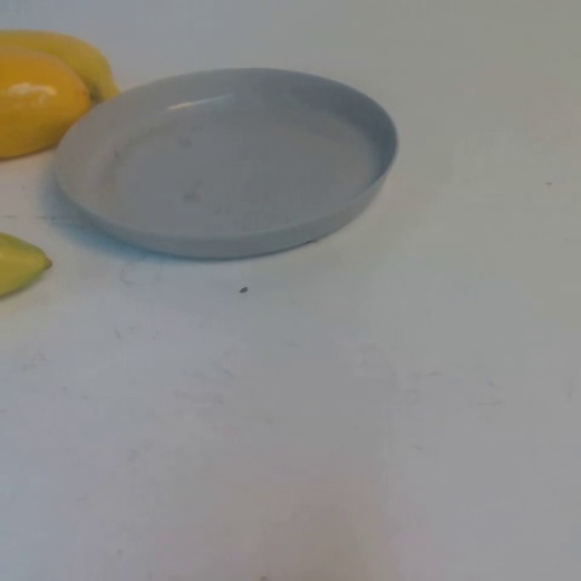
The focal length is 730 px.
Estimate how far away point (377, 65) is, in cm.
56.1
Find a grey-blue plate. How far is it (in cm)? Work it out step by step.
Position in the image: (231, 159)
Opposite edges: (55, 181), (396, 147)
Span in the image = √((396 − 55)² + (181 − 147)²) = 343 px
Actual span ≈ 19.1 cm
Distance = focal length × actual span ÷ span in the image = 730 × 19.1 ÷ 343 = 40.7 cm
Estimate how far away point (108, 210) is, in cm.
40.3
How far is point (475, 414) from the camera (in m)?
0.304
